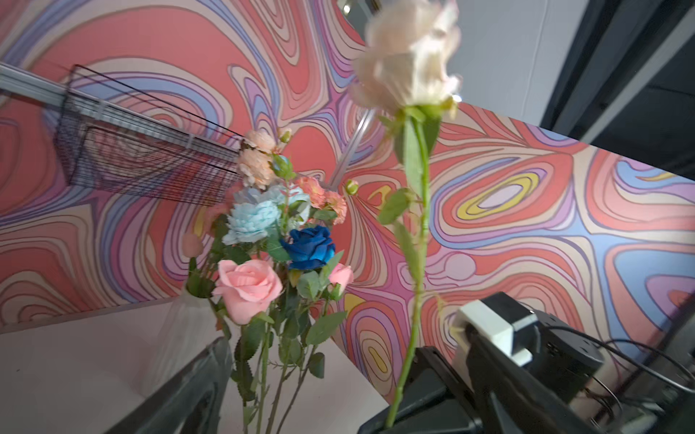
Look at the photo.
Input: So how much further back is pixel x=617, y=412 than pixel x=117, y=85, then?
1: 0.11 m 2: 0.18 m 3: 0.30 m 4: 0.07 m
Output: 1
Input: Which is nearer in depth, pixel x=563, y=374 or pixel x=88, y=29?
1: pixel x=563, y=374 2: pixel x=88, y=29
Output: 1
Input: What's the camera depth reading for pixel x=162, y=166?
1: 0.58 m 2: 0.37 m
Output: 1
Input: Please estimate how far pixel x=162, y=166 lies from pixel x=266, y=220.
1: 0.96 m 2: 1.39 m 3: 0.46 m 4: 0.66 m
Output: 3
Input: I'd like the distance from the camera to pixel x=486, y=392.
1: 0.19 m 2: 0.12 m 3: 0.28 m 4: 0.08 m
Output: 4
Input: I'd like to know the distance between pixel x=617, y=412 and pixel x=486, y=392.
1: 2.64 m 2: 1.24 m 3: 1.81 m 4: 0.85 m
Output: 4
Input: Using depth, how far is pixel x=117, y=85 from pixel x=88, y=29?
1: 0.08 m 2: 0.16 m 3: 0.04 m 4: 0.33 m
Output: 1
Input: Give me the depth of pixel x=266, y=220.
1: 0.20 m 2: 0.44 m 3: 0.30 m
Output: 3
